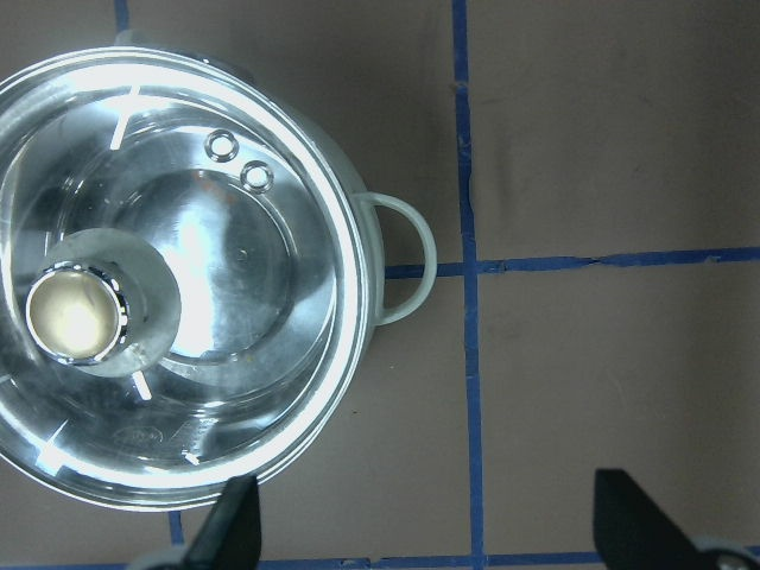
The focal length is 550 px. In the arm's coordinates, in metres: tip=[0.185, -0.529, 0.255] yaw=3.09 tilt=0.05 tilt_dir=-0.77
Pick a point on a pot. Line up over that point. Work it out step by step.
Pot: at (191, 240)
Going straight down, the gripper lands at: (412, 334)
Offset right in the image ≈ -0.144 m
Offset up in the image ≈ 0.075 m
Image right, in the arm's axes = (cos(yaw), sin(yaw)) = (cos(3.09), sin(3.09)) = (-0.999, 0.052)
Image up, in the arm's axes = (-sin(yaw), cos(yaw)) = (-0.052, -0.999)
Move = offset right · image right + offset up · image up = -0.144 · (-0.999, 0.052) + 0.075 · (-0.052, -0.999) = (0.140, -0.082) m
Target = tip + move = (0.185, -0.529) + (0.140, -0.082) = (0.325, -0.611) m
Length of the move = √(0.140² + (-0.082)²) = 0.162 m
Lined up before moving (within 0.02 m)? 0.162 ≥ 0.02, so no
